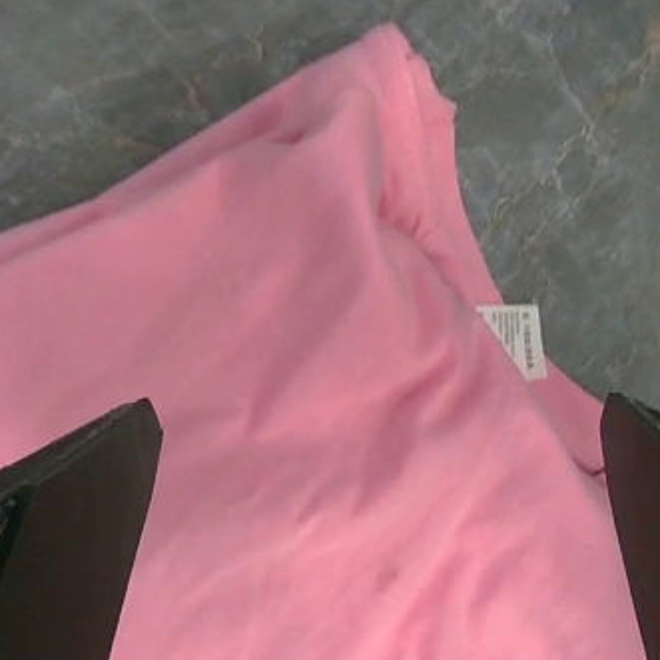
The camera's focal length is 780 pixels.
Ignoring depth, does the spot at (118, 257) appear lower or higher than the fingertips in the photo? Higher.
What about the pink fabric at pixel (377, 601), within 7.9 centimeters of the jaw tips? No.
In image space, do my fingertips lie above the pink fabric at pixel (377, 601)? Yes.
